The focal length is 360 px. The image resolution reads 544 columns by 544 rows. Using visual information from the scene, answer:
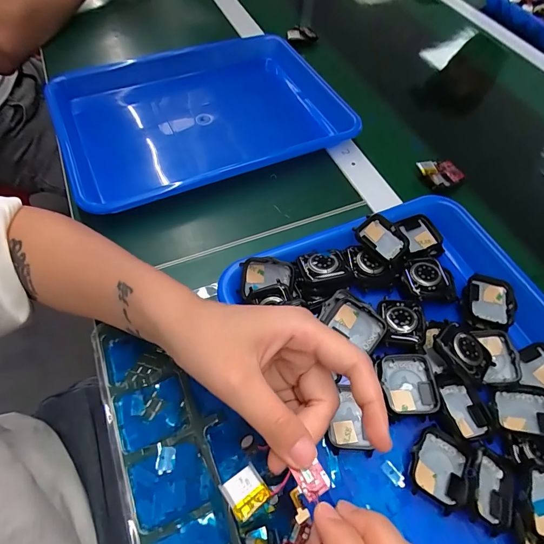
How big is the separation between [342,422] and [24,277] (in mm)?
264

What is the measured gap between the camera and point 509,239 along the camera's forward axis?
1.84 metres

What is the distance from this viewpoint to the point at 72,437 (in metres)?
0.41

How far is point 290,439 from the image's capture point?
17.0cm

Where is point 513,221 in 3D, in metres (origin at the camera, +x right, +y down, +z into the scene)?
(1.227, -0.254, 1.802)

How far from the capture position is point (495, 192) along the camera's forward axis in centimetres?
176.8

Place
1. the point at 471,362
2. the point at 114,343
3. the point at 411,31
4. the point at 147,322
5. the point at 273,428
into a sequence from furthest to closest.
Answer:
the point at 411,31
the point at 114,343
the point at 471,362
the point at 147,322
the point at 273,428

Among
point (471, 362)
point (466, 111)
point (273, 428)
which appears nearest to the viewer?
point (273, 428)

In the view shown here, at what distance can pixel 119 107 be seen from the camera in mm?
534

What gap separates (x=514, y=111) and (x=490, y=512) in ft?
5.59

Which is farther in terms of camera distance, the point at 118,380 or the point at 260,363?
the point at 118,380

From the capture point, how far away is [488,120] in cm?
147.2

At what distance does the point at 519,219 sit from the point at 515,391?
188.7 cm

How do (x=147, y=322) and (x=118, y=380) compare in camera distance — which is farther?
(x=118, y=380)

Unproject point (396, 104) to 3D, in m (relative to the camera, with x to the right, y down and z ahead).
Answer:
(0.522, -0.701, 1.490)

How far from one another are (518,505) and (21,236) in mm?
397

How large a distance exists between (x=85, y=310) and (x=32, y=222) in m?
0.09

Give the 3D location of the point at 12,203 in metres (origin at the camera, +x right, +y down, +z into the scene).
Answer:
(-0.218, -0.058, 0.298)

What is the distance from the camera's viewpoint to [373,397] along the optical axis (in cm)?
17.4

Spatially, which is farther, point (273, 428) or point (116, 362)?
point (116, 362)

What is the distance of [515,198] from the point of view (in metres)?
1.75

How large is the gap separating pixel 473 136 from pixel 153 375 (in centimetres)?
173.5

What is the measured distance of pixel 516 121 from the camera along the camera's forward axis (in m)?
1.51
